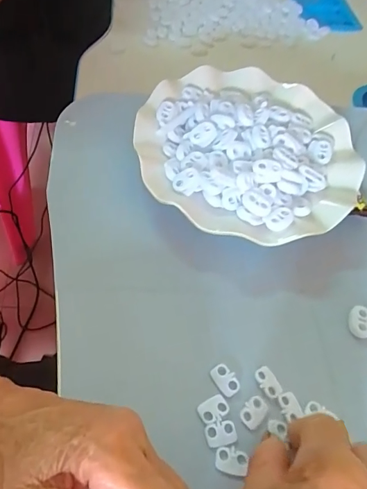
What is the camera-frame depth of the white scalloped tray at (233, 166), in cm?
34.4
